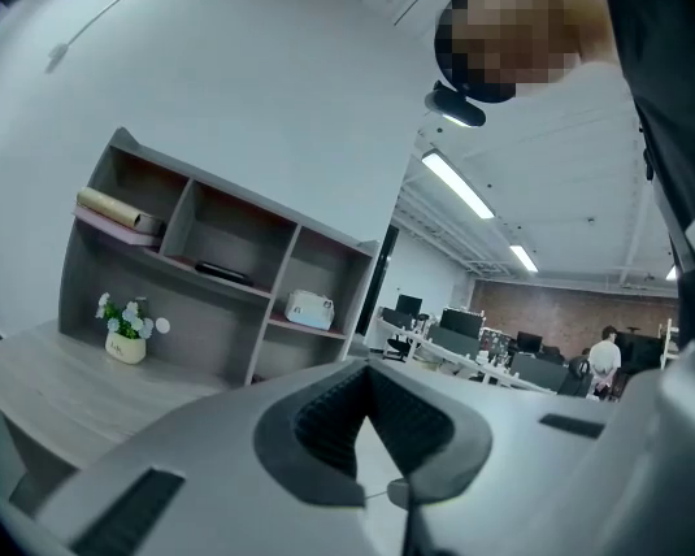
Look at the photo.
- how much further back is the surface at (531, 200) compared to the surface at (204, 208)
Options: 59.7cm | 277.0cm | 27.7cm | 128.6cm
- 128.6cm
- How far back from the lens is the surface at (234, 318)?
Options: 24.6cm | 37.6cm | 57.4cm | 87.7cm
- 57.4cm
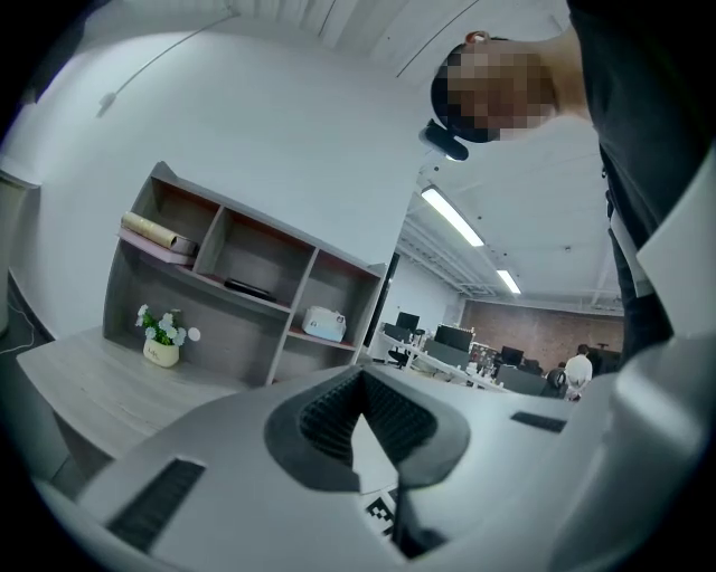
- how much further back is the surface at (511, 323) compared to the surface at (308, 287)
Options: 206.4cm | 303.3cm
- 303.3cm
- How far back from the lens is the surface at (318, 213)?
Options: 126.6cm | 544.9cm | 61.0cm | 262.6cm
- 61.0cm
